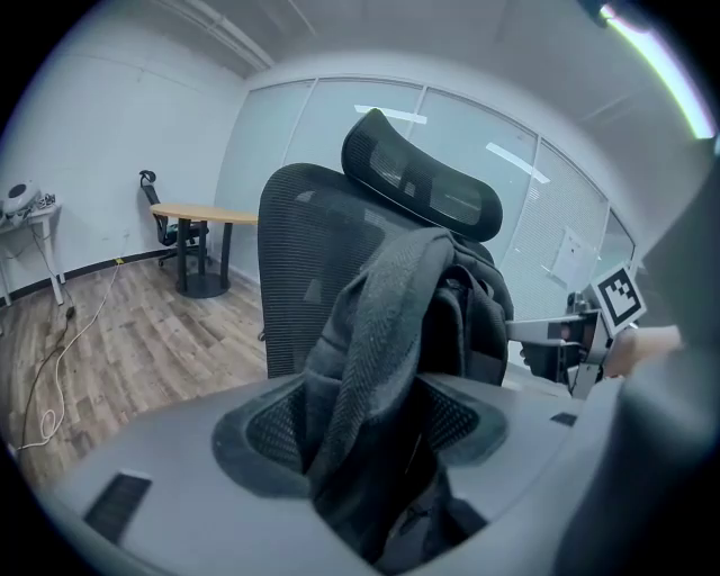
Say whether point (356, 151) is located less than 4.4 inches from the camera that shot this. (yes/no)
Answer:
No
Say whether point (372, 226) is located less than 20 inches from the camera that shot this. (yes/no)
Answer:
Yes
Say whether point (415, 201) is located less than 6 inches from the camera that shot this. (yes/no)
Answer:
No
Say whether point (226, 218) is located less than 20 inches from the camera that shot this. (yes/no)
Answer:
No
